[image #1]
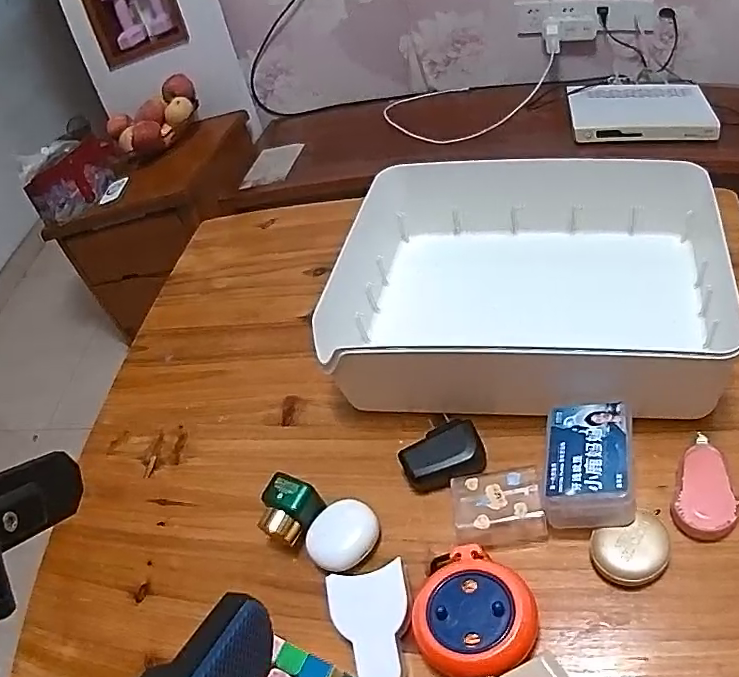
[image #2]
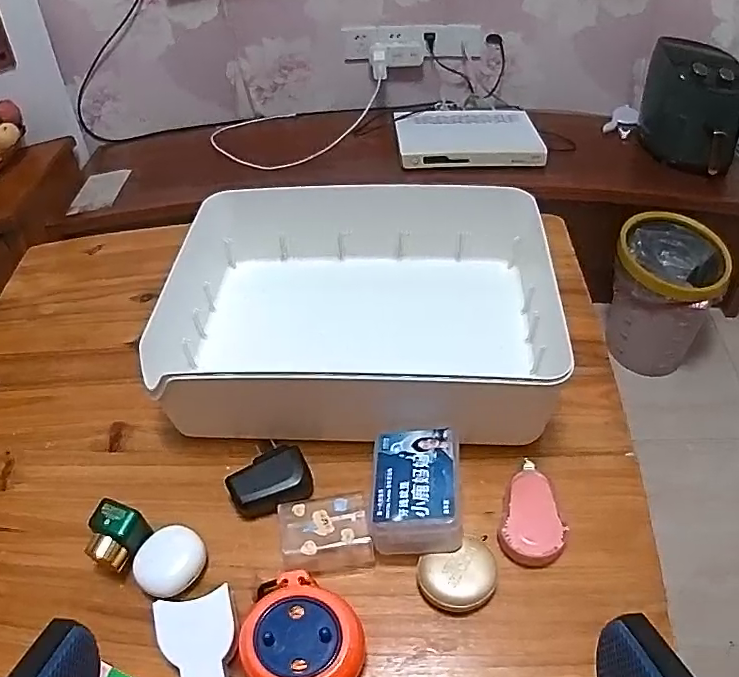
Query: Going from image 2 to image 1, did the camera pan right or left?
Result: Left.
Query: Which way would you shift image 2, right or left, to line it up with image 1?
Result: Right.
